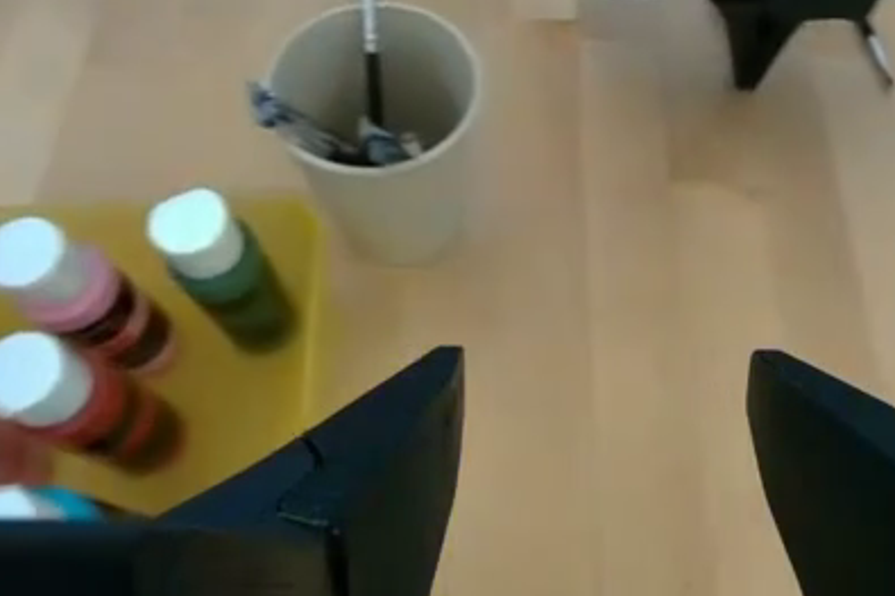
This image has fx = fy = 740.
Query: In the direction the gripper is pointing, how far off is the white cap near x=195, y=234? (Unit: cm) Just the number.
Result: 14
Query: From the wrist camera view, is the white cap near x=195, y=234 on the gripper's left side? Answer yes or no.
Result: Yes.
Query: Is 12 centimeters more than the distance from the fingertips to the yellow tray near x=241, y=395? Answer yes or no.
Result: No.
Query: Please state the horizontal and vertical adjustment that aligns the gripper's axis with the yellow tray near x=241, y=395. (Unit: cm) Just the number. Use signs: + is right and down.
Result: -15, 12
